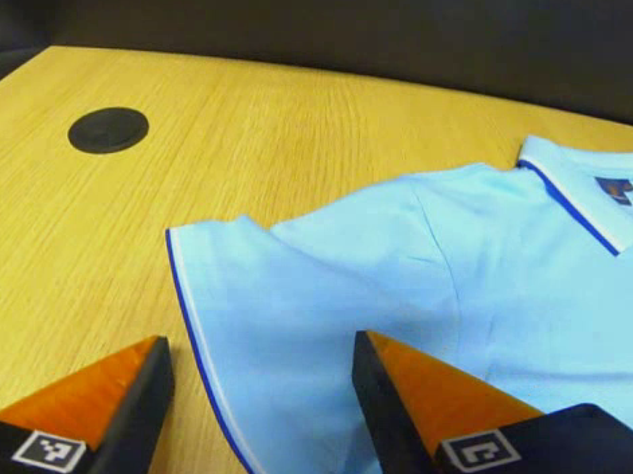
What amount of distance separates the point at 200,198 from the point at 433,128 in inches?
7.11

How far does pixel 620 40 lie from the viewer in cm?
28.1

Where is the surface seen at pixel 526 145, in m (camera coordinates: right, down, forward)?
(0.157, -0.069, 0.285)

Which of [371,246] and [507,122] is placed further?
[507,122]

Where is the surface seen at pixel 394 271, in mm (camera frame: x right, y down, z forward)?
(35, 19, 192)

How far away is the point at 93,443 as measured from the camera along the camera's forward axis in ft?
0.26

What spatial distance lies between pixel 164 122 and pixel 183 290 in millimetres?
151

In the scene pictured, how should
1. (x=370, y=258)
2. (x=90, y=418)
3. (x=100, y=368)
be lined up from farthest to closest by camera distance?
1. (x=370, y=258)
2. (x=100, y=368)
3. (x=90, y=418)

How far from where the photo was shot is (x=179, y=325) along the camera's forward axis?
0.16 meters

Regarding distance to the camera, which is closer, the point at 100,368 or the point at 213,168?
the point at 100,368

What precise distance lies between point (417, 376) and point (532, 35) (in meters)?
0.32

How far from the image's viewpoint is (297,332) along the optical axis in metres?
0.16

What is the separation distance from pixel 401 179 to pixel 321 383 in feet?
0.47

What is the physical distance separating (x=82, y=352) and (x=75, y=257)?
0.05 meters

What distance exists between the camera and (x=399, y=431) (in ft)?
0.33

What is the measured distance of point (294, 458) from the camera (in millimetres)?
127

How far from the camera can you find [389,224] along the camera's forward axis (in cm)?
21.3

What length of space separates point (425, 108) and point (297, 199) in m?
0.16

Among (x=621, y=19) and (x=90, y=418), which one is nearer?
(x=90, y=418)

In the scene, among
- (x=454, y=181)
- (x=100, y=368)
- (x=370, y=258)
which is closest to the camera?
(x=100, y=368)

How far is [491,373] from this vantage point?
6.30 inches

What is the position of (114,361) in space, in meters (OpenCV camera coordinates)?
(-0.063, 0.049, 0.125)

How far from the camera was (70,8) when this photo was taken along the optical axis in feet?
0.89
